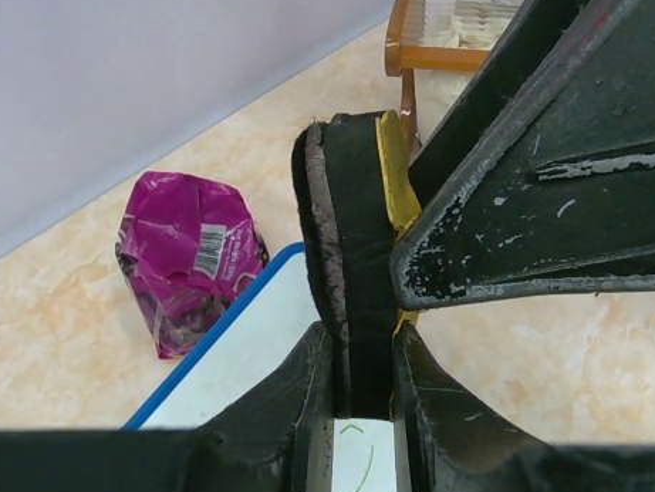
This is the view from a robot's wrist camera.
farther item, point (405,7) vs point (439,256) = Point (405,7).
depth to the small yellow-and-black eraser at (357,226) = 11.6 centimeters.
line length point (47,378) to the small yellow-and-black eraser at (357,226) = 46.4 centimeters.
true distance point (482,407) to point (439,256) = 3.2 centimeters.
point (47,378) camera distance = 48.9 centimeters.
point (502,138) z-depth = 9.7 centimeters.
d(point (637,201), point (502,138)) = 2.8 centimeters.
